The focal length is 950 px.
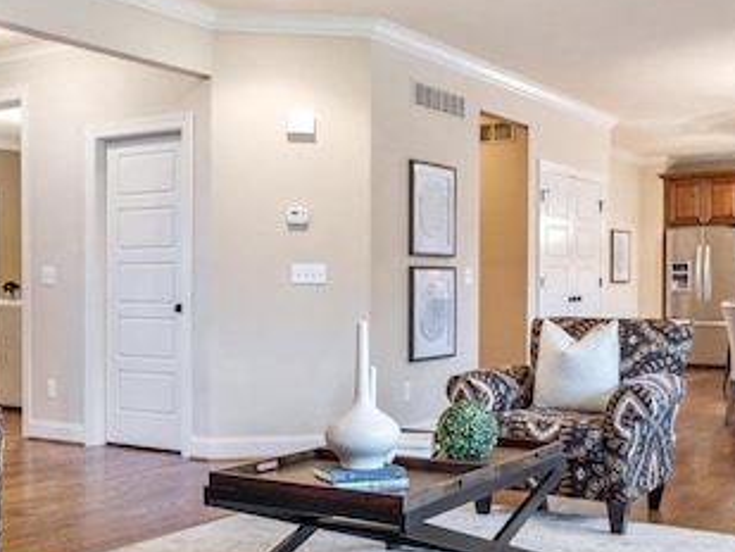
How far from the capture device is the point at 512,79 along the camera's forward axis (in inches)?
293

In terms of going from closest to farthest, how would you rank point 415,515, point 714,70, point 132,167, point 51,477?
point 415,515, point 51,477, point 132,167, point 714,70

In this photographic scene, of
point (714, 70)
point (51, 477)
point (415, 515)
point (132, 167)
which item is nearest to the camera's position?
point (415, 515)

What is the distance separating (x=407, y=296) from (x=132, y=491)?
2.26 m

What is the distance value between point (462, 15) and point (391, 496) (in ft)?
13.0

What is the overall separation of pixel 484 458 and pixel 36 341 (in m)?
4.11

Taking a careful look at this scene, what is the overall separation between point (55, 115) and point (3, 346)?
236cm

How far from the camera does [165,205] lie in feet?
19.2

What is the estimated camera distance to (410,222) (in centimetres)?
615

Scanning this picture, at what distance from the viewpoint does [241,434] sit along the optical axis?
221 inches

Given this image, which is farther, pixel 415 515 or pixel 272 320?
pixel 272 320

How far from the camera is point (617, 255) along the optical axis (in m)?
10.4

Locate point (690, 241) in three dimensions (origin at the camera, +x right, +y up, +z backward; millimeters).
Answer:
(3855, 410, -11572)

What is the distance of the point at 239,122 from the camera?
18.5 feet

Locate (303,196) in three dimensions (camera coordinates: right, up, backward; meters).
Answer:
(-0.39, 0.48, -5.71)

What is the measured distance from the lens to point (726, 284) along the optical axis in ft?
37.5

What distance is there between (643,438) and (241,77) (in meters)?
3.15

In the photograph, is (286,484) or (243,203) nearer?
(286,484)

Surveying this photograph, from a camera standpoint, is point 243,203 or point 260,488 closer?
point 260,488

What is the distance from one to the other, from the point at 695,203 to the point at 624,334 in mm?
7650

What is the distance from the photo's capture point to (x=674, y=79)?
24.9 ft

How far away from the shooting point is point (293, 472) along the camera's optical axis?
2902 millimetres

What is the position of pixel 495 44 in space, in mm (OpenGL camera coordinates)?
(856, 1557, -6439)
